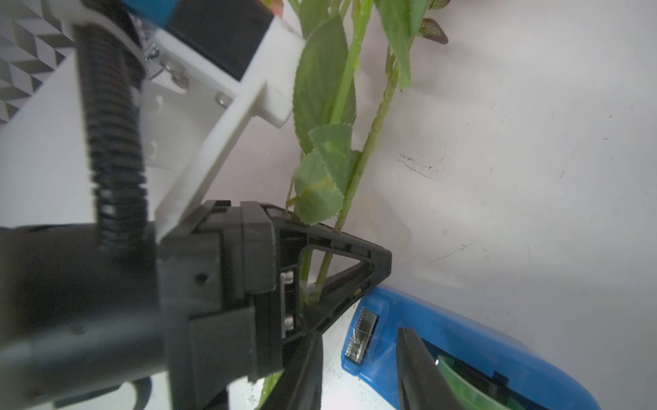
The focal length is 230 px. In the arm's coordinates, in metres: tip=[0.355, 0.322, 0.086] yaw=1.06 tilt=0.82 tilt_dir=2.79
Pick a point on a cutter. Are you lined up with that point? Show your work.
Cutter: pixel (362, 333)
Where the gripper would land if lowered vertically: (355, 327)
Gap right in the image ≈ 0.005 m
Gap up in the image ≈ -0.003 m
Image right, in the arm's axes = (cos(yaw), sin(yaw)) = (cos(1.06), sin(1.06)) = (0.489, 0.872)
Image up, in the arm's axes = (-sin(yaw), cos(yaw)) = (-0.872, 0.489)
Move = gap right · image right + gap up · image up = 0.005 · (0.489, 0.872) + (-0.003) · (-0.872, 0.489) = (0.005, 0.003) m
Target = tip + move = (0.355, 0.322) + (0.005, 0.003) = (0.360, 0.325) m
Length of the move = √(0.005² + 0.003²) = 0.006 m
Lined up (within 0.02 m)? 0.006 < 0.02, so yes
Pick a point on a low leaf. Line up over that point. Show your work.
Low leaf: pixel (316, 191)
Where the gripper would land if lowered vertically: (355, 327)
Gap right in the image ≈ -0.009 m
Gap up in the image ≈ 0.055 m
Image right, in the arm's axes = (cos(yaw), sin(yaw)) = (cos(1.06), sin(1.06)) = (0.489, 0.872)
Image up, in the arm's axes = (-sin(yaw), cos(yaw)) = (-0.872, 0.489)
Move = gap right · image right + gap up · image up = -0.009 · (0.489, 0.872) + 0.055 · (-0.872, 0.489) = (-0.052, 0.019) m
Target = tip + move = (0.355, 0.322) + (-0.052, 0.019) = (0.303, 0.341) m
Length of the move = √((-0.052)² + 0.019²) = 0.055 m
Lined up already (within 0.02 m)? 0.055 ≥ 0.02, so no
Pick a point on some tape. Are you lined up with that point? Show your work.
Tape: pixel (462, 340)
Where the gripper would land if lowered vertically: (355, 327)
Gap right in the image ≈ 0.057 m
Gap up in the image ≈ -0.003 m
Image right, in the arm's axes = (cos(yaw), sin(yaw)) = (cos(1.06), sin(1.06)) = (0.489, 0.872)
Image up, in the arm's axes = (-sin(yaw), cos(yaw)) = (-0.872, 0.489)
Move = gap right · image right + gap up · image up = 0.057 · (0.489, 0.872) + (-0.003) · (-0.872, 0.489) = (0.030, 0.048) m
Target = tip + move = (0.355, 0.322) + (0.030, 0.048) = (0.385, 0.370) m
Length of the move = √(0.030² + 0.048²) = 0.057 m
Lined up (within 0.02 m)? 0.057 ≥ 0.02, so no
